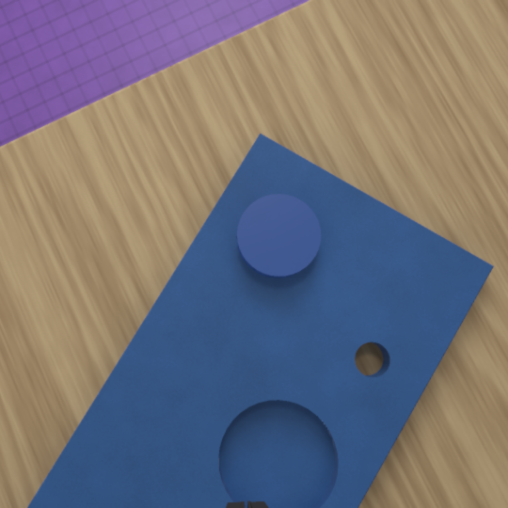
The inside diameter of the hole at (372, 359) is 1.5 cm.
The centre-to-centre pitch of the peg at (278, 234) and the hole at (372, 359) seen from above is 6.5 cm.
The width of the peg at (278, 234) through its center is 3.5 cm.
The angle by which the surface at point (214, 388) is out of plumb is 90 deg.
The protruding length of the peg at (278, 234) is 0.9 cm.
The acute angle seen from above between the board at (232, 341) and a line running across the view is 59 deg.
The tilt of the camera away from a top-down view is 8 deg.
